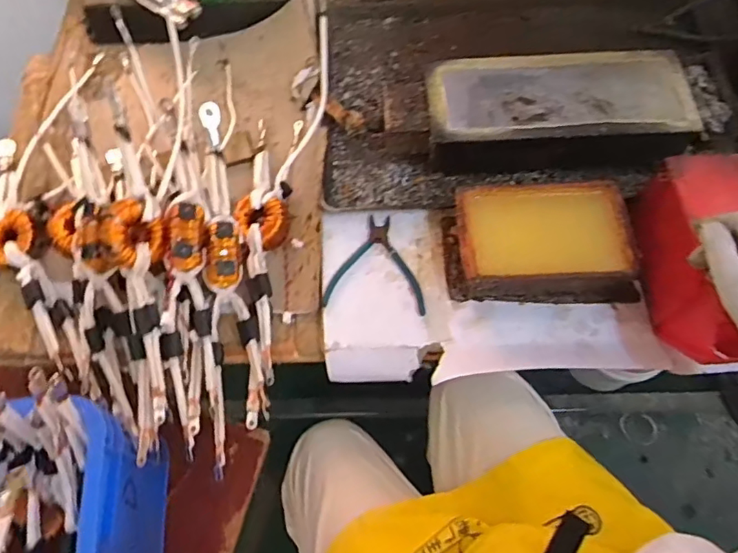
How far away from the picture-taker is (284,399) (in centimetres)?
132.8

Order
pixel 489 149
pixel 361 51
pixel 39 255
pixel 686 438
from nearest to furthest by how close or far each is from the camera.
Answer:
pixel 39 255 → pixel 361 51 → pixel 489 149 → pixel 686 438

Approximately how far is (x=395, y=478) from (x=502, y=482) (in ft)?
0.507

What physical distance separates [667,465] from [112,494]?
132.6 centimetres

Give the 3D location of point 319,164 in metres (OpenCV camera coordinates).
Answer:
(-0.069, -0.155, 0.741)

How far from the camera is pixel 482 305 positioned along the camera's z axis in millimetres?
671

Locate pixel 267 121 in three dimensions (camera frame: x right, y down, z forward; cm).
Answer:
(-16.0, -24.4, 84.1)

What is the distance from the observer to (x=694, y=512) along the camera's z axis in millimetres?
1352

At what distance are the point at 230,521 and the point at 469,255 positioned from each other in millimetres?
462

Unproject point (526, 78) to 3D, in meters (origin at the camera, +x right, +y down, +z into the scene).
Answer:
(0.215, -0.269, 0.727)

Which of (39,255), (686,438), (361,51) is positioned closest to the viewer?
(39,255)

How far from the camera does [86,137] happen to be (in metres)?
0.700

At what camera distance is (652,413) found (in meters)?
1.335

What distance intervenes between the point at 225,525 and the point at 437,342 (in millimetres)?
366

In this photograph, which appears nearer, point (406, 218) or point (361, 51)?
point (406, 218)

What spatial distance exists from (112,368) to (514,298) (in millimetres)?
509

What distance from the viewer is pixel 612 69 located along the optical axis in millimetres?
707

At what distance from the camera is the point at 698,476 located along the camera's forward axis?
51.76 inches

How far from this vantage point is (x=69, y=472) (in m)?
0.577

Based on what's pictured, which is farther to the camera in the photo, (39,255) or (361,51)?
(361,51)

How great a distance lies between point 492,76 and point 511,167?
299mm

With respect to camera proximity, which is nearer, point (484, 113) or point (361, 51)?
point (484, 113)

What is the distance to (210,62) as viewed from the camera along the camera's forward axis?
88.5cm
